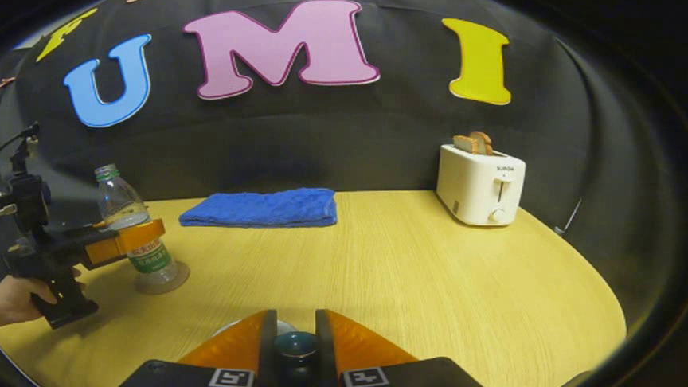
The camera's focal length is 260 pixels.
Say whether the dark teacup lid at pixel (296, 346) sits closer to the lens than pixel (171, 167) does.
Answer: Yes.
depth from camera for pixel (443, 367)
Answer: Pixel (443, 367) sits about 6.6 centimetres away.
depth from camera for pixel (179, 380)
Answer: The camera is 4.5 centimetres from pixel (179, 380).
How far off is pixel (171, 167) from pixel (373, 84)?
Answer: Somewhere around 56.0 centimetres.
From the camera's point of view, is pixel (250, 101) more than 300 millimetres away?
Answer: Yes.
